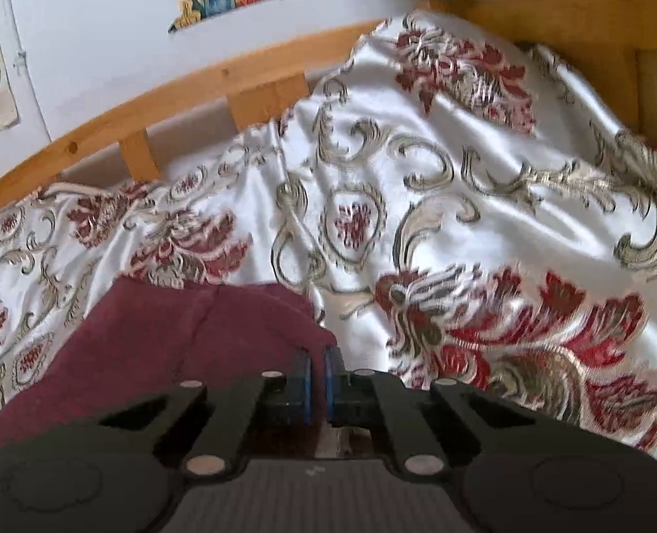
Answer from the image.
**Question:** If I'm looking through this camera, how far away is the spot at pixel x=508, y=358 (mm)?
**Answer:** 137 millimetres

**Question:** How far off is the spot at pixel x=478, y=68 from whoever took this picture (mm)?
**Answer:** 296 millimetres

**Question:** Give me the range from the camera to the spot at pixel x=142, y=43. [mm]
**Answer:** 482 millimetres

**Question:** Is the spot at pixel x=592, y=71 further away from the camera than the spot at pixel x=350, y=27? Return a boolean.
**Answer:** false

